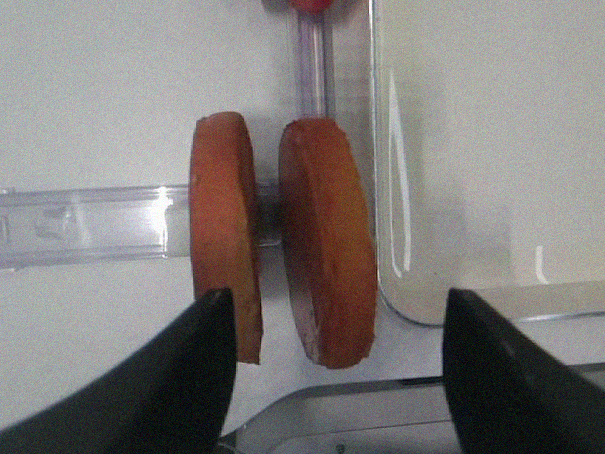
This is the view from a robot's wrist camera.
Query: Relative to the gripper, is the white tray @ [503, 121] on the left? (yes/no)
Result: no
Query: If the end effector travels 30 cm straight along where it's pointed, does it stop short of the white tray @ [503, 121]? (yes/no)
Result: no
